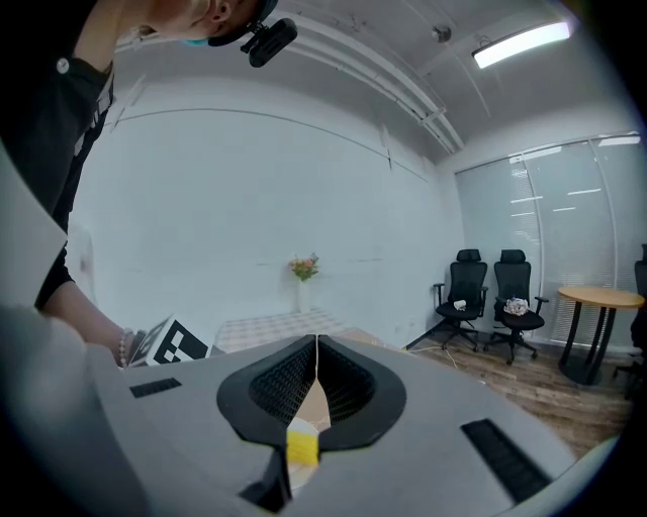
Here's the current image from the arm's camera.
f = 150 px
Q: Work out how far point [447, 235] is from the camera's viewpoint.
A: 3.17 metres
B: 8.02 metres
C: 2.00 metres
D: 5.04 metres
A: C
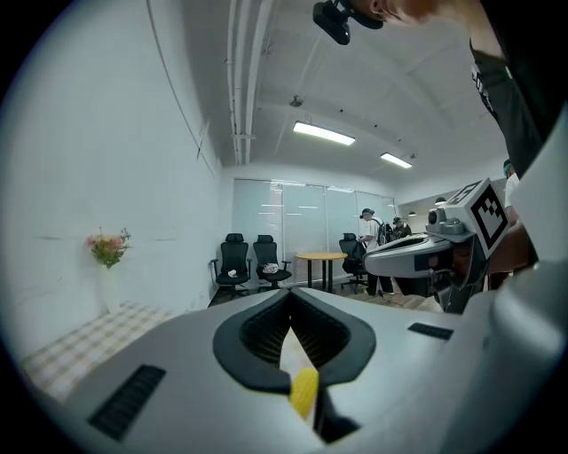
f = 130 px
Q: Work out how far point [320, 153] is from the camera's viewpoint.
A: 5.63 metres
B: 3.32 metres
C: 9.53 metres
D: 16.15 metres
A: B
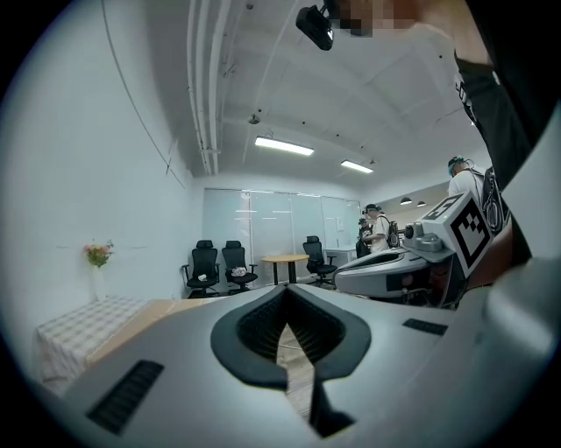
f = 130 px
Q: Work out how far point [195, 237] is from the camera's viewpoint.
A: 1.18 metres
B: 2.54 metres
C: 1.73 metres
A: B
